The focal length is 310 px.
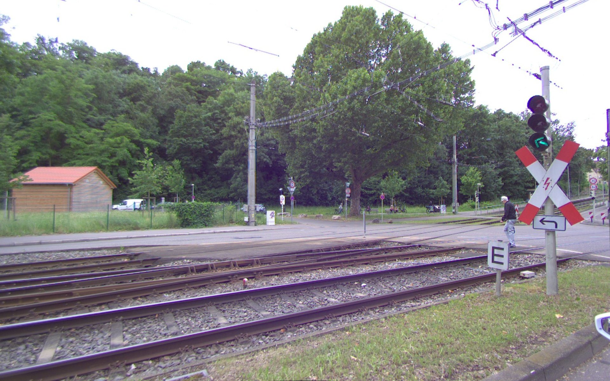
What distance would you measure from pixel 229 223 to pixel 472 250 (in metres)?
16.9

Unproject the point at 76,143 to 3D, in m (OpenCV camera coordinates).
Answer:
(-35.96, -7.32, 48.73)

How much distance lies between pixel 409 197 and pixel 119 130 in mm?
51348

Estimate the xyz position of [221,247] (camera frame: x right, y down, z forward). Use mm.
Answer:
(-2935, 1799, 10697)

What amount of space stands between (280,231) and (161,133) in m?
48.5

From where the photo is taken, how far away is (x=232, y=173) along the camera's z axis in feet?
162

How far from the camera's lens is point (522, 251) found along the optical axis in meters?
9.78

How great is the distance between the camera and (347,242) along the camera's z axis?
40.7 feet

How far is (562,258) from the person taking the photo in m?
8.79

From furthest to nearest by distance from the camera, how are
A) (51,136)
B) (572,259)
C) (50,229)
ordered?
(51,136), (50,229), (572,259)

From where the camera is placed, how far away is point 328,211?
133ft

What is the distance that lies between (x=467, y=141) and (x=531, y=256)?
58.6 meters

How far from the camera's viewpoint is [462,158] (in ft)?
199

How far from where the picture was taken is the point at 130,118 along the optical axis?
52.1 metres

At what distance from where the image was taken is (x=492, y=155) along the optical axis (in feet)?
199

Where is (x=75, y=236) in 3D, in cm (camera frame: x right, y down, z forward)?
(-1166, 211, 1573)

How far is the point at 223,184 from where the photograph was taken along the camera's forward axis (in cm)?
5295

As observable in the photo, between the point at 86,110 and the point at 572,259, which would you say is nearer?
the point at 572,259

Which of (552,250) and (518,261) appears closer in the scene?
(518,261)

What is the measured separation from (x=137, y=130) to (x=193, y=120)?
30.1 feet

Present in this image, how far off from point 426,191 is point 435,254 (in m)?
50.8

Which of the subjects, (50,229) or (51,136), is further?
(51,136)

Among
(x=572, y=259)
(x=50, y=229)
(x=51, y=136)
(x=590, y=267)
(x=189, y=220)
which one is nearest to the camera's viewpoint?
(x=590, y=267)
